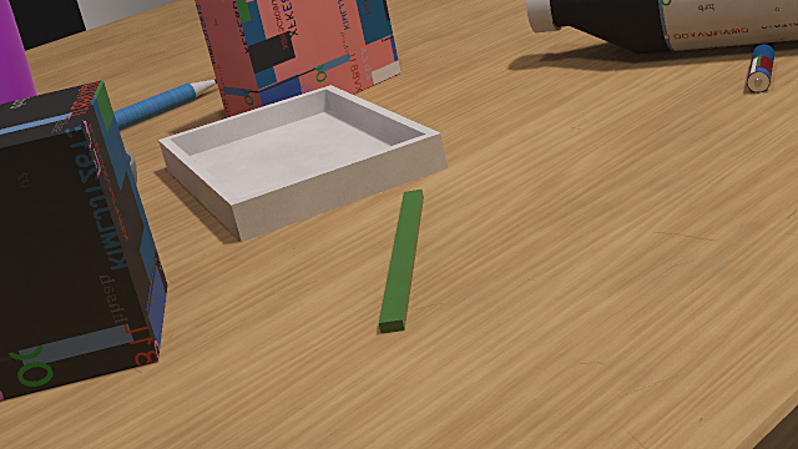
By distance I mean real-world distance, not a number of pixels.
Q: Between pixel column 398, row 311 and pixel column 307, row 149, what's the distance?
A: 0.201 m
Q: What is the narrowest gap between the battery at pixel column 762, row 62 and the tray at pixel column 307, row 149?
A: 0.145 m
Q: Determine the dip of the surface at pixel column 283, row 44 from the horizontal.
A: 90°
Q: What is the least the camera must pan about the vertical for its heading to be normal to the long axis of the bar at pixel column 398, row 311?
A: 86°
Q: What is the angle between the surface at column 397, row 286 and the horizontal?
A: 0°
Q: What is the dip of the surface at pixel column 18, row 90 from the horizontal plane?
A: 86°
